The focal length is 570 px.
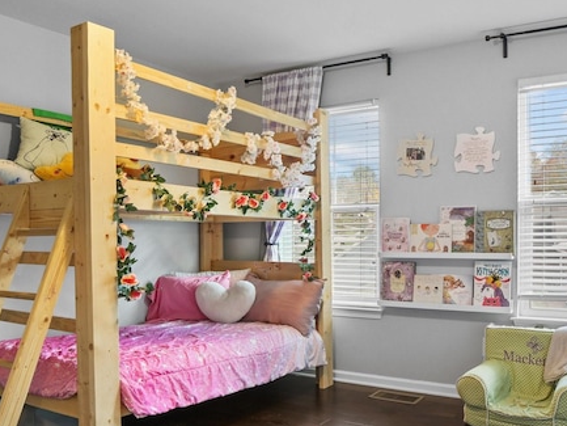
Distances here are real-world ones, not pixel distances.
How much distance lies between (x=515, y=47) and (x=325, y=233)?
1900 mm

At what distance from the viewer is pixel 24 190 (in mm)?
3185

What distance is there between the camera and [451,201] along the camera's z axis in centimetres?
411

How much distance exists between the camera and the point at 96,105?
9.08ft

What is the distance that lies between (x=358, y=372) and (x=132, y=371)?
2095 mm

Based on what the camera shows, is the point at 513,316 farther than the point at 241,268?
No

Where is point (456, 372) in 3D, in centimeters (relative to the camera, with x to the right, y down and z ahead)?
(124, 115, 403)

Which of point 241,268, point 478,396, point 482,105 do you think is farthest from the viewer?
point 241,268

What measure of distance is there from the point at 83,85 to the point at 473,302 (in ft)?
9.40

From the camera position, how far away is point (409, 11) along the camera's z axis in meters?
3.52

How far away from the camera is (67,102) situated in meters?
4.05

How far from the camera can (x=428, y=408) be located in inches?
149

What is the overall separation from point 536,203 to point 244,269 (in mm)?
2341

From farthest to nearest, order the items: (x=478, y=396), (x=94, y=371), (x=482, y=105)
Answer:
(x=482, y=105) > (x=478, y=396) > (x=94, y=371)

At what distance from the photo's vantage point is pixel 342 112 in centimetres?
461

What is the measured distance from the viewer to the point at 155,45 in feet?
13.9

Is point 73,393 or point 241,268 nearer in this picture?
point 73,393

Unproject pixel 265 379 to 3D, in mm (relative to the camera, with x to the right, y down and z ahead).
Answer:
(-116, 1073, 3686)

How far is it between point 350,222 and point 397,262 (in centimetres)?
54

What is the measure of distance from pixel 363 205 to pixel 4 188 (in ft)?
8.25

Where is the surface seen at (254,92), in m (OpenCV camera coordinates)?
(-0.25, -1.07, 5.05)

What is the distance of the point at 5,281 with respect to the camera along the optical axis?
10.3 ft

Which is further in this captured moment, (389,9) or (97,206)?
(389,9)
